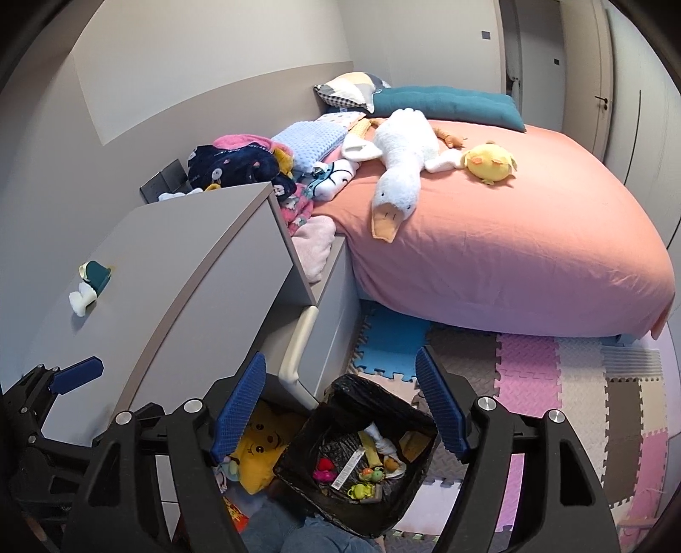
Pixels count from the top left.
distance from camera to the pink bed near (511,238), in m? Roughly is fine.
0.64
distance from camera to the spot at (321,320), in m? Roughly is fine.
0.67
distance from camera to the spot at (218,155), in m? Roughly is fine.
0.62
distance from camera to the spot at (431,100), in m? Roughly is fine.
1.35
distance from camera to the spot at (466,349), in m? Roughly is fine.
0.89
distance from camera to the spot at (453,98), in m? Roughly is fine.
1.31
